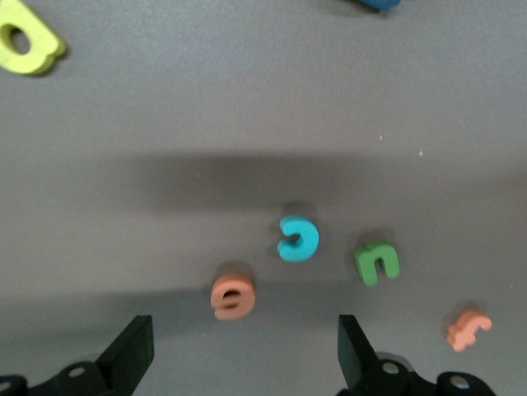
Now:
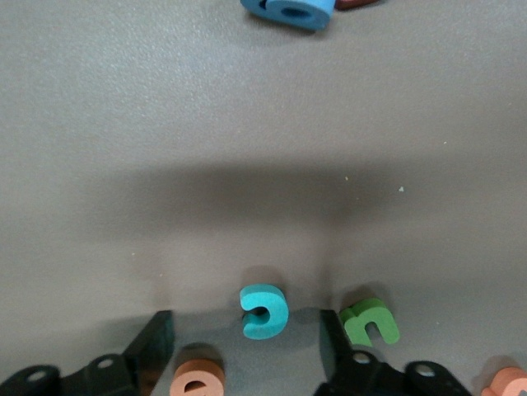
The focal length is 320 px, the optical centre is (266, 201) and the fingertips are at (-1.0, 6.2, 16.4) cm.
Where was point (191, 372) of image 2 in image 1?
[229, 282]
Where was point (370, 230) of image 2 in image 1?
[390, 183]
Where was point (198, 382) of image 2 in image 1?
[235, 291]
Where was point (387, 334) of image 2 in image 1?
[390, 270]
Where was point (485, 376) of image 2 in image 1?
[453, 314]
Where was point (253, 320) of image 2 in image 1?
[288, 244]
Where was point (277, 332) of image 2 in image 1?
[308, 256]
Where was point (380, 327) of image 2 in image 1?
[386, 264]
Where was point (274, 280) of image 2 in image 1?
[309, 213]
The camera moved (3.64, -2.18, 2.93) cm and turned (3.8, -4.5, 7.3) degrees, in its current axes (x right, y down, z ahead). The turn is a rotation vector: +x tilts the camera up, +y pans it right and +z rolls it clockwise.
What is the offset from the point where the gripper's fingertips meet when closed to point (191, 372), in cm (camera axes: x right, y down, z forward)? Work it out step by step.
Same point in image 1: (229, 282)
Lens distortion: small
Corrected for the turn = (229, 282) rotated by (-3.8, 4.5, -7.3) degrees = (266, 307)
Disparity in x = 266 - 191 = 75 px
Pixels from centre = 266 - 266 = 0 px
Depth = (focal length · move right - pixels from centre · move ahead) / disparity = (320 · 3.64 - 0 · 2.93) / 75 = (1164.8 - 0) / 75 = 1164.8 / 75 = 15.5 cm
Right of the camera = (x - centre x) · depth / focal length = (191 - 266) · 15.5 / 320 = -3.6 cm
Down from the camera = (y - centre y) · depth / focal length = (372 - 201) · 15.5 / 320 = 8.3 cm
From the fingertips = (right, down, depth) - fingertips = (-3.6, 8.3, 15.5) - (-1.0, 6.2, 16.4) = (-2.6, 2.1, -0.9) cm
Between the fingers? no
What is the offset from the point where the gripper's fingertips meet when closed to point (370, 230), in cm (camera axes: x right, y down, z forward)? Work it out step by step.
Same point in image 1: (390, 183)
Lens distortion: small
Corrected for the turn = (390, 183) rotated by (-3.8, 4.5, -7.3) degrees = (417, 186)
Disparity in x = 417 - 370 = 47 px
Pixels from centre = 417 - 266 = 151 px
Depth = (focal length · move right - pixels from centre · move ahead) / disparity = (320 · 3.64 - 151 · 2.93) / 47 = (1164.8 - 442.43) / 47 = 722.37 / 47 = 15.4 cm
Right of the camera = (x - centre x) · depth / focal length = (370 - 266) · 15.4 / 320 = 5.0 cm
Down from the camera = (y - centre y) · depth / focal length = (230 - 201) · 15.4 / 320 = 1.4 cm
From the fingertips = (right, down, depth) - fingertips = (5.0, 1.4, 15.4) - (-1.0, 6.2, 16.4) = (6.0, -4.8, -1.0) cm
Between the fingers? no
